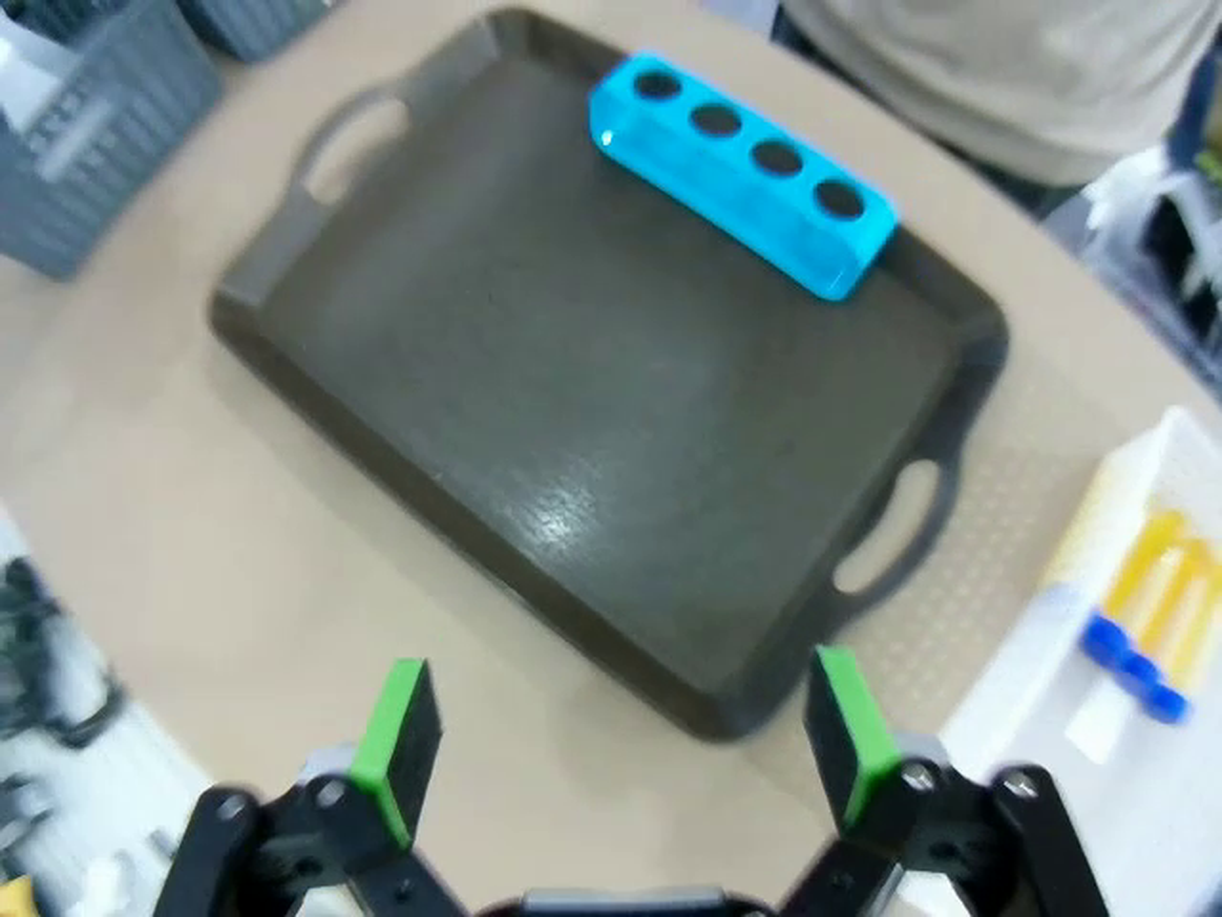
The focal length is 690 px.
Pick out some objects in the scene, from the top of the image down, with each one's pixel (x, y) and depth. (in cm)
gray plastic basket: [140, 79], 33.3 cm
blue plastic holder: [776, 193], 31.9 cm
dark brown tray: [644, 428], 35.9 cm
yellow tube with blue cap: [1108, 637], 30.2 cm
yellow tube with blue cap: [1188, 656], 30.1 cm
yellow tube with blue cap: [1140, 671], 29.8 cm
white plastic bin: [1146, 812], 30.8 cm

